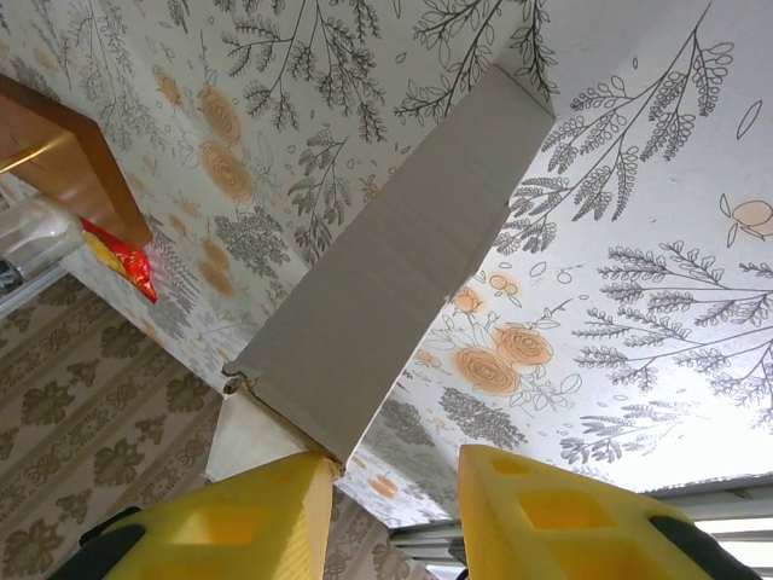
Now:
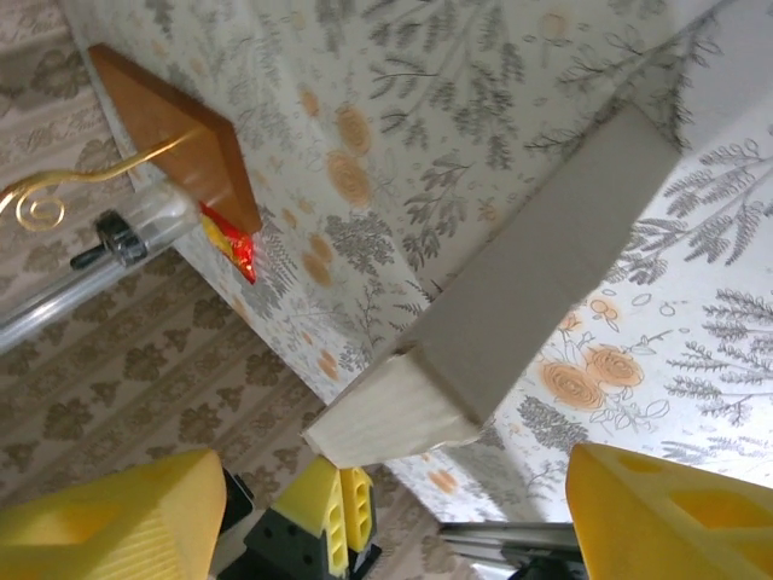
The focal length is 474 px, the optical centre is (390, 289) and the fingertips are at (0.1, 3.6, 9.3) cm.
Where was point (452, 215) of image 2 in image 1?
[337, 200]
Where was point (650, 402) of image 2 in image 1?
[563, 378]
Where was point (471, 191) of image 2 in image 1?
[351, 170]
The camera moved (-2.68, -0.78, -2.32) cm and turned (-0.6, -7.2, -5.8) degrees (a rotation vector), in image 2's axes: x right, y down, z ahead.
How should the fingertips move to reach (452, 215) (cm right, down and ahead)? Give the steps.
Same point in image 1: (337, 200)
Lens distortion: small
Corrected for the turn = (337, 200) rotated by (0.6, 7.2, 5.8) degrees = (406, 193)
Parallax in x = 406 - 452 = -46 px
Pixels from centre = 406 - 390 = 16 px
Depth = (focal length * move right - pixels from centre * move ahead) / parallax = (474 * (-2.68) - 16 * (-2.32)) / (-46) = (-1270.32 - (-37.12)) / (-46) = -1233.2 / (-46) = 26.8 cm
Right of the camera = (x - centre x) * depth / focal length = (452 - 390) * 26.8 / 474 = 3.5 cm
Down from the camera = (y - centre y) * depth / focal length = (215 - 289) * 26.8 / 474 = -4.2 cm
Offset = (right, down, depth) - fingertips = (3.5, -4.2, 26.8) - (0.1, 3.6, 9.3) = (3.4, -7.8, 17.5) cm
If I closed now, would that point be between the fingertips? no
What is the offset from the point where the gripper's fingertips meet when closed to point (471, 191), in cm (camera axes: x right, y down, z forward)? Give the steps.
Same point in image 1: (351, 170)
Lens distortion: small
Corrected for the turn = (351, 170) rotated by (0.6, 7.2, 5.8) degrees = (423, 164)
Parallax in x = 423 - 471 = -48 px
Pixels from centre = 423 - 390 = 33 px
Depth = (focal length * move right - pixels from centre * move ahead) / parallax = (474 * (-2.68) - 33 * (-2.32)) / (-48) = (-1270.32 - (-76.56)) / (-48) = -1193.76 / (-48) = 24.9 cm
Right of the camera = (x - centre x) * depth / focal length = (471 - 390) * 24.9 / 474 = 4.3 cm
Down from the camera = (y - centre y) * depth / focal length = (191 - 289) * 24.9 / 474 = -5.1 cm
Offset = (right, down, depth) - fingertips = (4.3, -5.1, 24.9) - (0.1, 3.6, 9.3) = (4.2, -8.7, 15.6) cm
If I closed now, would that point be between the fingertips? no
